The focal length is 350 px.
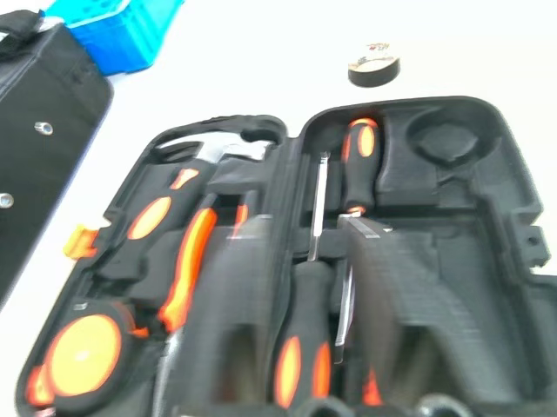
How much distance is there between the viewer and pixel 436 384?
89mm

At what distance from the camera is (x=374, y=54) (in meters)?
0.335

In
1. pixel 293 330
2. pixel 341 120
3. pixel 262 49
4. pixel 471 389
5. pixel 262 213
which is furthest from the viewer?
pixel 262 49

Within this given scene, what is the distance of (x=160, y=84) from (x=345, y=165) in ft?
1.029

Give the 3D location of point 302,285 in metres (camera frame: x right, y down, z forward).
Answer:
(0.014, 0.042, 0.192)

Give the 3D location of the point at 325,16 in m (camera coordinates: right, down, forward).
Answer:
(0.060, -0.247, 0.428)

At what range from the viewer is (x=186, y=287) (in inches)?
8.19

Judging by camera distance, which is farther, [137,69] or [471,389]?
[137,69]

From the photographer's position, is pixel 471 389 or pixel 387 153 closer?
pixel 471 389

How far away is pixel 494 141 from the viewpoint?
0.713ft

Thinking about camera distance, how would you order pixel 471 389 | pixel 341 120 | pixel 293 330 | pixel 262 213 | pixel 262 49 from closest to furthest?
pixel 471 389, pixel 293 330, pixel 262 213, pixel 341 120, pixel 262 49

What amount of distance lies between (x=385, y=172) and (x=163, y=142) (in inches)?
7.91

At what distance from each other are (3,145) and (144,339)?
0.767 ft

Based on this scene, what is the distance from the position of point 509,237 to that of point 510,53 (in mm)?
212

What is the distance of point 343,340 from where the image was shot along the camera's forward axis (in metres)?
0.174

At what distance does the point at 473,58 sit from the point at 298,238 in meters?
0.245

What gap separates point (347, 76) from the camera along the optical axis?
342 mm

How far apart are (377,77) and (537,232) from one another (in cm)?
20.4

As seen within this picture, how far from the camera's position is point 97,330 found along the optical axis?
0.198 metres

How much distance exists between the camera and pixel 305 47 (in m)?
0.398

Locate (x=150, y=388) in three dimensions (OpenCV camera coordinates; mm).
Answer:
(-68, 96, 183)

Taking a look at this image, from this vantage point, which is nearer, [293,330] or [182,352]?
[182,352]

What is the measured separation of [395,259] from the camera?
0.090 m
